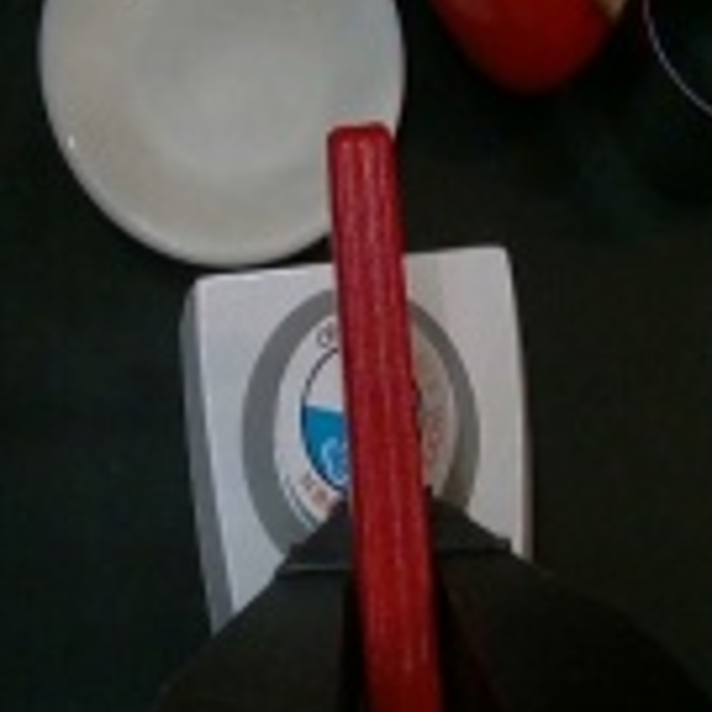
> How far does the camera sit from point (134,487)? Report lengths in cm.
19.2
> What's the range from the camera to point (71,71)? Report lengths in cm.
20.9
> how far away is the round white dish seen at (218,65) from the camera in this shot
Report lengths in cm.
21.9
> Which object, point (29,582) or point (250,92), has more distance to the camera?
point (250,92)
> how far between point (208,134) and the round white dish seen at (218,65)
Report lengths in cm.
1.5
